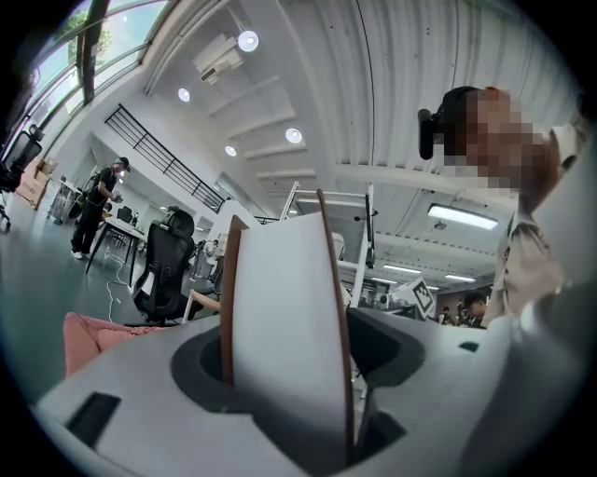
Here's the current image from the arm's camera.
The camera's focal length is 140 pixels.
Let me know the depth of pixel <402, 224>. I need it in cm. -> Pixel <402, 224> sits about 258.9 centimeters away.
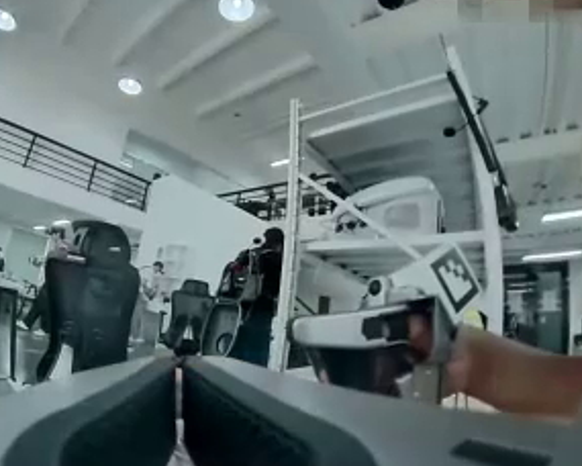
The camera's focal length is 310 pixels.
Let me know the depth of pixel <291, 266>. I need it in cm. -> Pixel <291, 266> sits about 114.3 centimeters away.
